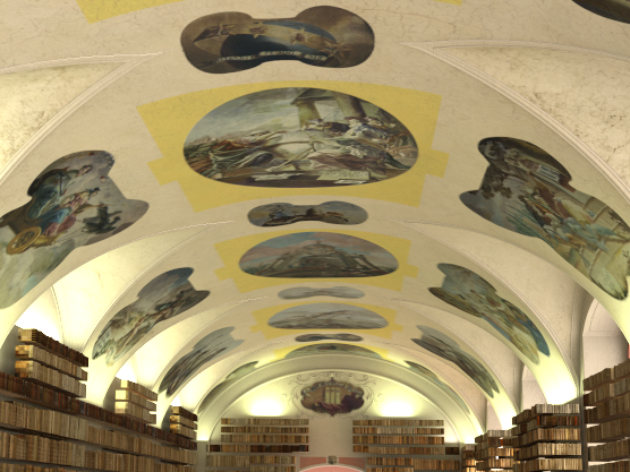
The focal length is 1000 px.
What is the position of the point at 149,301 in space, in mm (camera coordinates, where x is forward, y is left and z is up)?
(23469, 3917, -1542)

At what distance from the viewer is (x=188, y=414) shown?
35.1 meters

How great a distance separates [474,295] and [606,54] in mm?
12906

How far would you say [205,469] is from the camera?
3855 centimetres

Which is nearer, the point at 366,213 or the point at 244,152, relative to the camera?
the point at 244,152

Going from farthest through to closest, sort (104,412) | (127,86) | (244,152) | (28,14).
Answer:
(104,412) → (244,152) → (127,86) → (28,14)

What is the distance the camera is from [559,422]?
829 inches

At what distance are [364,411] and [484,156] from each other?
24620 mm

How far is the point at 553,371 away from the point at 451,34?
41.5 feet

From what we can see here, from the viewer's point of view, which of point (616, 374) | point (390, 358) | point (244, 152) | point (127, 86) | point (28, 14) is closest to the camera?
point (28, 14)

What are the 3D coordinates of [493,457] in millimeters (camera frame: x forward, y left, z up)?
(30142, -5298, -6620)

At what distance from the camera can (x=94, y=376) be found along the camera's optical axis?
2380cm

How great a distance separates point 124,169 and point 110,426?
35.1ft

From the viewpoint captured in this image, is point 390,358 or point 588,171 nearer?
point 588,171

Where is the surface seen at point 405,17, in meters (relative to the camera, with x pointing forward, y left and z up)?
(12.12, -1.03, 2.53)

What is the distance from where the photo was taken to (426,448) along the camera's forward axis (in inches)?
1481

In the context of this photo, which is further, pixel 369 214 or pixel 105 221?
pixel 369 214

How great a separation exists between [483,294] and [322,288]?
5.72 meters

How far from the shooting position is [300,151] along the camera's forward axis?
16956 millimetres

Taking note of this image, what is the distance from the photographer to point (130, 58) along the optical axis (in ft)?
42.0

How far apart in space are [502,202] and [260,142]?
414 centimetres

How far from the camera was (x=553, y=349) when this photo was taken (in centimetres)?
2208

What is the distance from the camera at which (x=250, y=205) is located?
64.6ft
